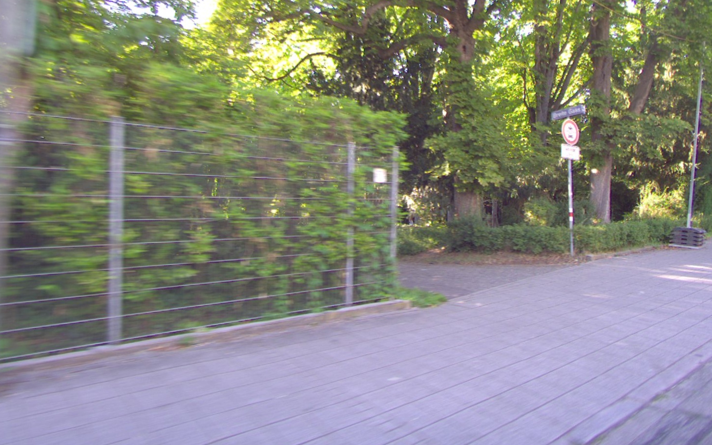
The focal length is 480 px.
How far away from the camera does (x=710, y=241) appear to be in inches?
622

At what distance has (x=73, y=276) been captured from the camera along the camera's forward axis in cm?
418

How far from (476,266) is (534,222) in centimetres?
329

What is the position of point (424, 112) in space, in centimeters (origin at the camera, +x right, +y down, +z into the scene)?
(250, -381, 1726)

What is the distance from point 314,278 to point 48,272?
389cm

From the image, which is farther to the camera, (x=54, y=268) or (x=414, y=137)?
(x=414, y=137)

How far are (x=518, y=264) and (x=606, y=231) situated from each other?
2763 millimetres

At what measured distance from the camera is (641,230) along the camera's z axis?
12.9 meters

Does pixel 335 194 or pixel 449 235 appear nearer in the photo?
pixel 335 194

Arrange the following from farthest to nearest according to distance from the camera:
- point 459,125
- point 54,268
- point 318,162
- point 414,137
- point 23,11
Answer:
point 414,137 → point 459,125 → point 318,162 → point 54,268 → point 23,11

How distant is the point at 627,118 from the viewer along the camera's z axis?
15.1m

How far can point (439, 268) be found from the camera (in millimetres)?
10780

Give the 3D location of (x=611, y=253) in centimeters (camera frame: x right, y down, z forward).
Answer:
(614, 71, 1148)

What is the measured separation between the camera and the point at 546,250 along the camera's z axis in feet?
37.7

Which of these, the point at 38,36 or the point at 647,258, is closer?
the point at 38,36

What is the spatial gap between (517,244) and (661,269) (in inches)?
126

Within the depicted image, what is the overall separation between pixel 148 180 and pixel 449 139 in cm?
1052

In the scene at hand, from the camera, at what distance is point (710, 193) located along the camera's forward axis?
872 inches

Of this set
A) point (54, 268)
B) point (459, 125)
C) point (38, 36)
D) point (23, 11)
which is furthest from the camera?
point (459, 125)

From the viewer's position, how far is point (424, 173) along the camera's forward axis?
1691cm

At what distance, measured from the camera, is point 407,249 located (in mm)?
14860

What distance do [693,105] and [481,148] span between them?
9.18 m

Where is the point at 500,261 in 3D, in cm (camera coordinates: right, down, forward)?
(353, 91, 1175)
